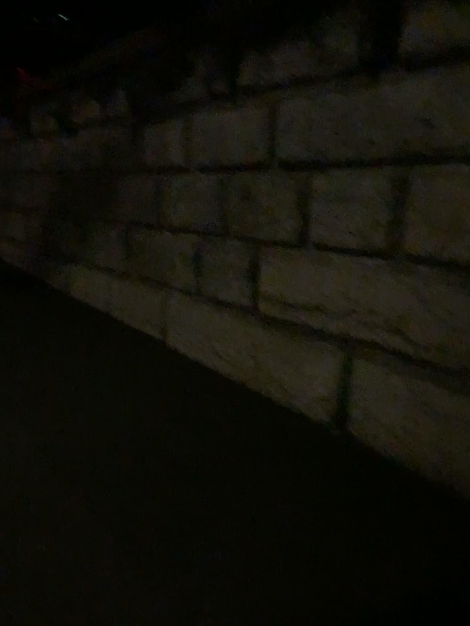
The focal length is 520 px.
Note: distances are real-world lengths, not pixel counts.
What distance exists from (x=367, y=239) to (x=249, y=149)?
1047mm

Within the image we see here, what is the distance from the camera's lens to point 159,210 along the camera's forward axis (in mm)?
4070

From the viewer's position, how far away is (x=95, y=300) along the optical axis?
4.93m

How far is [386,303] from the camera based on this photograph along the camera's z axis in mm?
2594

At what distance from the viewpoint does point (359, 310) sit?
2.70 metres

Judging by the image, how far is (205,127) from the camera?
3.55 metres

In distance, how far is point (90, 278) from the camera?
4.93 m

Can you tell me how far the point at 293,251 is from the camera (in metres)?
3.03

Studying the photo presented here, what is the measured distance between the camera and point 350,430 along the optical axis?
2.80m

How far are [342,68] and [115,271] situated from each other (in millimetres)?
2668

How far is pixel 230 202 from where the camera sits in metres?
3.46

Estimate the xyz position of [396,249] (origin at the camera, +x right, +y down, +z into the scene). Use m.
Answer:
(0.80, -0.28, 2.55)

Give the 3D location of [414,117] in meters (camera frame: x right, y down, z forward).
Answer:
(0.82, -0.87, 2.38)

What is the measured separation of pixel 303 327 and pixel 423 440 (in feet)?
2.95

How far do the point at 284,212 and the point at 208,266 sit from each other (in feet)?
2.83

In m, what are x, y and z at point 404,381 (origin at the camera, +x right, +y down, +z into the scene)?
(0.84, 0.37, 2.57)

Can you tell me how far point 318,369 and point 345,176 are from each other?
108 cm

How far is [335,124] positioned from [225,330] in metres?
1.53

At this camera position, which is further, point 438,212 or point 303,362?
point 303,362
